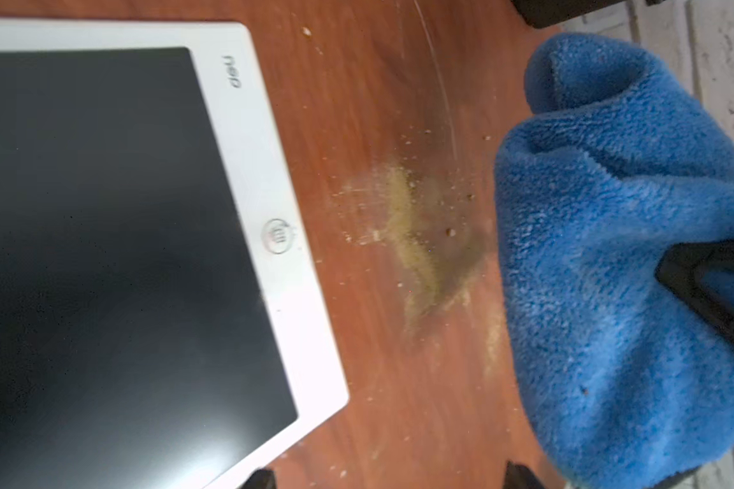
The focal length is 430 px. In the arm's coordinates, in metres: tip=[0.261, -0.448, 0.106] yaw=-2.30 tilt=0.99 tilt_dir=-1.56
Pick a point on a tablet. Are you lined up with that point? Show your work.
Tablet: pixel (66, 346)
Where the gripper would land, going straight down: (209, 412)
Error right in the image ≈ -0.044 m
Error up in the image ≈ 0.025 m
Image right, in the arm's axes = (cos(yaw), sin(yaw)) = (cos(-2.30), sin(-2.30)) = (-0.666, -0.746)
Image up, in the arm's axes = (-sin(yaw), cos(yaw)) = (0.746, -0.666)
Move = error right × image right + error up × image up = -0.044 × (-0.666, -0.746) + 0.025 × (0.746, -0.666) = (0.048, 0.016) m
Goal = tip + move = (0.261, -0.448) + (0.048, 0.016) = (0.309, -0.432) m
Distance to move = √(0.048² + 0.016²) = 0.051 m
Lined up (within 0.02 m)? 0.051 ≥ 0.02, so no
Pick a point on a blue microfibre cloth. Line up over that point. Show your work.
Blue microfibre cloth: pixel (622, 176)
Where the gripper would land, going straight down: (209, 412)
Error right in the image ≈ 0.109 m
Error up in the image ≈ 0.082 m
Image right, in the arm's axes = (cos(yaw), sin(yaw)) = (cos(-2.30), sin(-2.30)) = (-0.666, -0.746)
Image up, in the arm's axes = (-sin(yaw), cos(yaw)) = (0.746, -0.666)
Move = error right × image right + error up × image up = 0.109 × (-0.666, -0.746) + 0.082 × (0.746, -0.666) = (-0.011, -0.136) m
Goal = tip + move = (0.261, -0.448) + (-0.011, -0.136) = (0.250, -0.584) m
Distance to move = √((-0.011)² + (-0.136)²) = 0.136 m
Lined up to begin with (within 0.02 m)? 0.136 ≥ 0.02, so no
